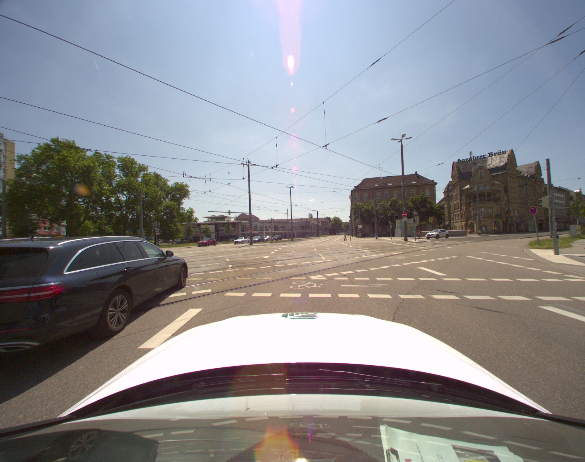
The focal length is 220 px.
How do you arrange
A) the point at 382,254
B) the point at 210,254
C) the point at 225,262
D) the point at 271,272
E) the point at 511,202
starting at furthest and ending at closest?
1. the point at 511,202
2. the point at 210,254
3. the point at 382,254
4. the point at 225,262
5. the point at 271,272

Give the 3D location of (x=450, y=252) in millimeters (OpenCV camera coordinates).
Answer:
(9665, 1435, 13770)

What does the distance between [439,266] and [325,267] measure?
4.70m

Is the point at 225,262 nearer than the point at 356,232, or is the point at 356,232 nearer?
the point at 225,262

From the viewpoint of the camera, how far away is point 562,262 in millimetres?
9354

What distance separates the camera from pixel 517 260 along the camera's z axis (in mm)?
10177

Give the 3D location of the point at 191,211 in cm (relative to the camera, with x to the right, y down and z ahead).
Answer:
(-2927, -500, 6064)

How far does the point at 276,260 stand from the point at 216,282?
18.9 ft

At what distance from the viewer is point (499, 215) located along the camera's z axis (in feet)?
206

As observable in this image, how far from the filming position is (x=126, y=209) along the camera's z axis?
44.0 metres

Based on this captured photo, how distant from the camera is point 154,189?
48601 millimetres

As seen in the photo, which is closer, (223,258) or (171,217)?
(223,258)

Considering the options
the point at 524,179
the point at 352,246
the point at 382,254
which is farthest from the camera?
the point at 524,179

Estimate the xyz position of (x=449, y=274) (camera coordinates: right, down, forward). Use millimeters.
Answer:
(5164, 1492, 7375)

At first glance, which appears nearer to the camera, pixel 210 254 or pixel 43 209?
pixel 210 254

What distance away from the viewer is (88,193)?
38613 mm

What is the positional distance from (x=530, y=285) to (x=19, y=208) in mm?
56808

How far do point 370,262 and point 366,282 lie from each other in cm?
413

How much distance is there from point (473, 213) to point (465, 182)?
1543 cm

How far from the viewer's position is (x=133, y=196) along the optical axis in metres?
48.3

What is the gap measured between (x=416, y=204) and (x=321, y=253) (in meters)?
52.5

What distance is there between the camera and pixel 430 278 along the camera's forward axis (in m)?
6.81

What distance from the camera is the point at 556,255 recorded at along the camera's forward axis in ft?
36.8
